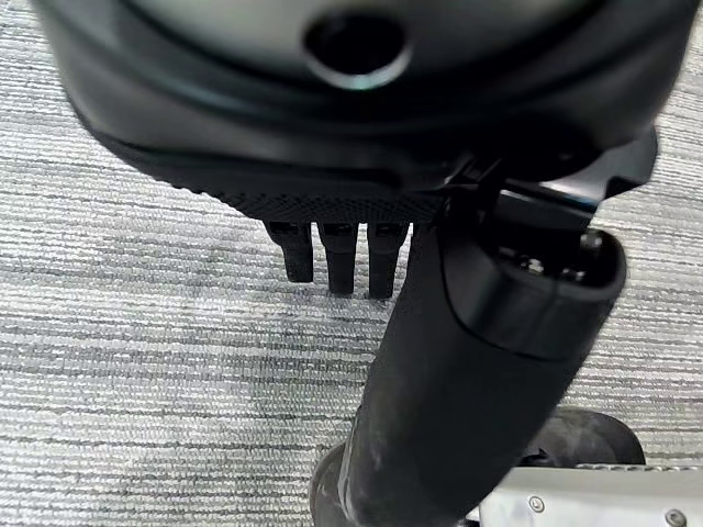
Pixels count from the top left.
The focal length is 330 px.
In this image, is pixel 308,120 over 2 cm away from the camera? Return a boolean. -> True
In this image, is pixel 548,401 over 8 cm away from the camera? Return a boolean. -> False
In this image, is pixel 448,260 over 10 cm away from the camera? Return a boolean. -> False
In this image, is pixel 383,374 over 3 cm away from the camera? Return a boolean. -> True
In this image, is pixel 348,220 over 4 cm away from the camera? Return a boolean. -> True
